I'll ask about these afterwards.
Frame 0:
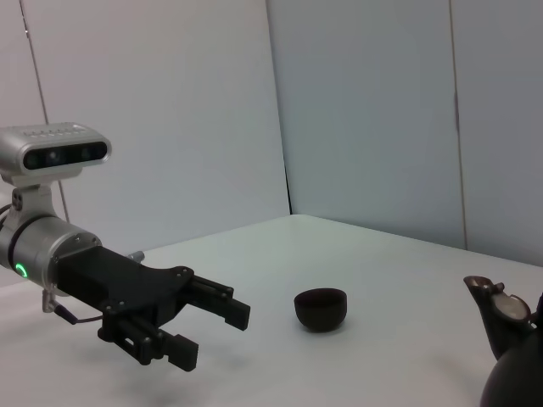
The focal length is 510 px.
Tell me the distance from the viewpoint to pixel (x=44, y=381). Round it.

Around 46 centimeters

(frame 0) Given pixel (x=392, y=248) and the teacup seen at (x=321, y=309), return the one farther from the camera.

Pixel (x=392, y=248)

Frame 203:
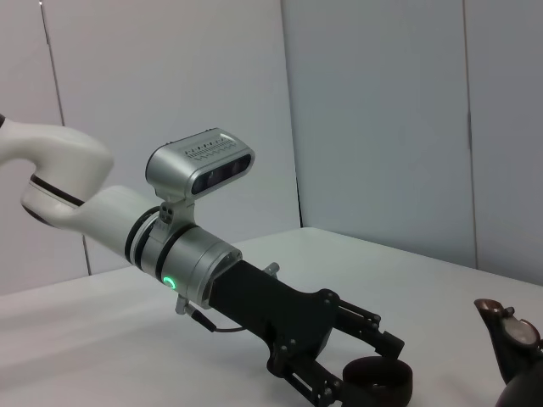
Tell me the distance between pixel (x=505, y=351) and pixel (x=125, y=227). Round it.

Around 29 centimeters

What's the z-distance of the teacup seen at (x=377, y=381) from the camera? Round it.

Around 40 centimeters

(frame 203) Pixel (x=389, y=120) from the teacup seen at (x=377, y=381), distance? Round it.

Around 47 centimeters

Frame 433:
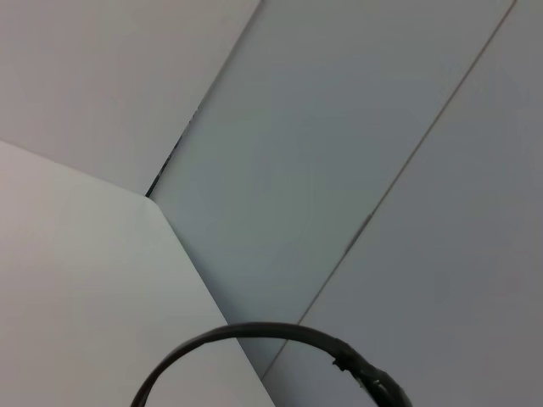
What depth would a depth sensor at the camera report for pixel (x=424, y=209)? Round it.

Around 47 centimeters

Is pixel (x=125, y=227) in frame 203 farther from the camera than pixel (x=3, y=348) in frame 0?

No

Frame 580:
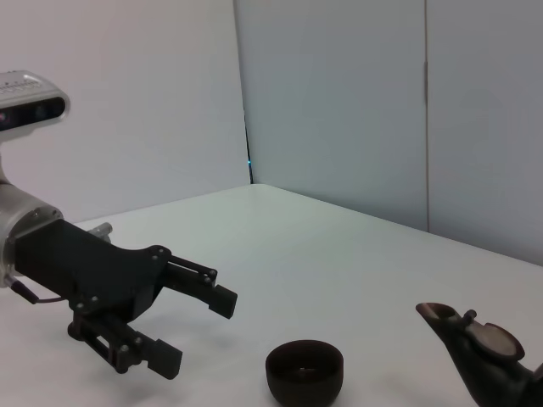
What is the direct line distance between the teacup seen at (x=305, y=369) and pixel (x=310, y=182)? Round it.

Around 50 centimeters

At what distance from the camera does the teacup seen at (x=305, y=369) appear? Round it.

Around 36 centimeters

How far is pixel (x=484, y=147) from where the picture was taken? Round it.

Around 57 centimeters

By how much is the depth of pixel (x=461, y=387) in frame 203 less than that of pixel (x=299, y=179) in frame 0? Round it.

57 centimeters

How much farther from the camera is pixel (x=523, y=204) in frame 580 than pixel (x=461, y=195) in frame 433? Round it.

9 centimeters

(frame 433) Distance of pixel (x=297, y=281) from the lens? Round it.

Around 56 centimeters

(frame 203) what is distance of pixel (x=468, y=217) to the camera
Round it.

Around 69 centimeters

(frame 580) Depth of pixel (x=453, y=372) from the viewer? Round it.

Around 36 centimeters

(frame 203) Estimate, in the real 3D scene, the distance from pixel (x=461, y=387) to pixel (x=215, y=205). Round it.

Around 59 centimeters

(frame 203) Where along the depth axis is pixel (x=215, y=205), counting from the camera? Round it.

Around 92 centimeters

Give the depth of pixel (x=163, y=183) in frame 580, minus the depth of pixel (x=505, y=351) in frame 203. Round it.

54 centimeters

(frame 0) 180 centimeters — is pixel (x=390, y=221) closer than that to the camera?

Yes

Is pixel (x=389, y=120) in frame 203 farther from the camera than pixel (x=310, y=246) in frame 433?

Yes

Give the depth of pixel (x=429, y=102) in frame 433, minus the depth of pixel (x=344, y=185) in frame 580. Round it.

-27 centimeters

